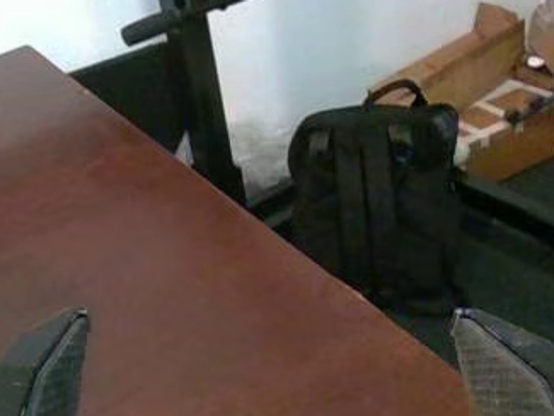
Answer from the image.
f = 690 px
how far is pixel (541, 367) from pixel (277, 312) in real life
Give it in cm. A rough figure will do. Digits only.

22

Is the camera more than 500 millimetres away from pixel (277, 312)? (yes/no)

No

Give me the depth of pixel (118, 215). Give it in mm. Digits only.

390

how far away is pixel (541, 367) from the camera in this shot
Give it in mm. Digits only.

86

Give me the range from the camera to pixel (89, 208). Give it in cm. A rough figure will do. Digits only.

40

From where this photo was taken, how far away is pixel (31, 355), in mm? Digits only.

83

